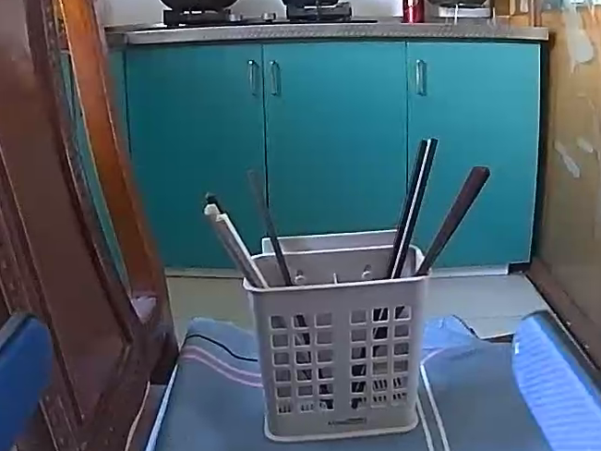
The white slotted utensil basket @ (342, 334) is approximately 12.8 centimeters in width.
